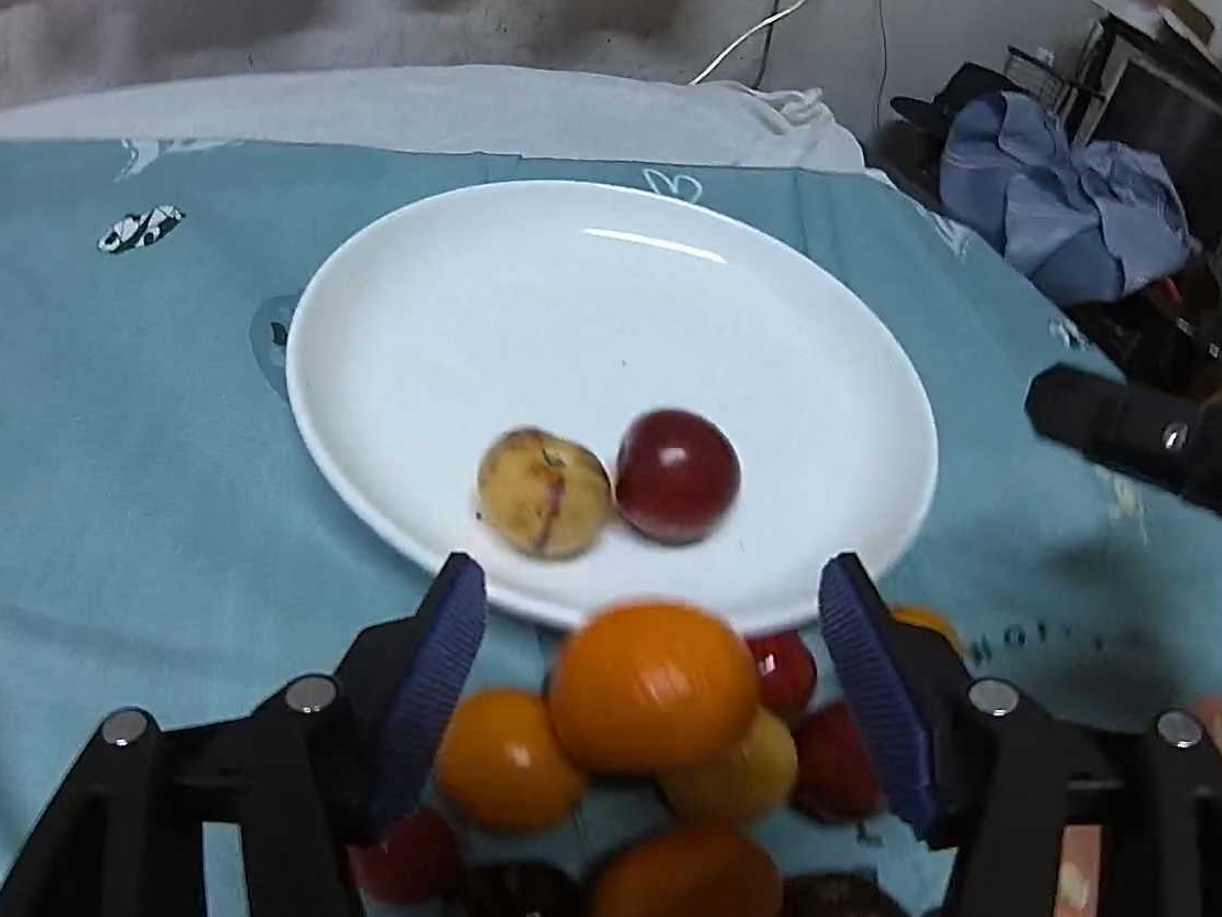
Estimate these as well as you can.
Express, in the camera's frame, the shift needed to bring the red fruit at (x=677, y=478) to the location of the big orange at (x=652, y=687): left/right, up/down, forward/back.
left: 0.3 inches / down: 1.2 inches / back: 3.2 inches

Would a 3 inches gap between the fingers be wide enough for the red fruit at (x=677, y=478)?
yes

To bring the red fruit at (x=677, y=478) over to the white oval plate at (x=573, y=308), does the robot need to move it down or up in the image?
up

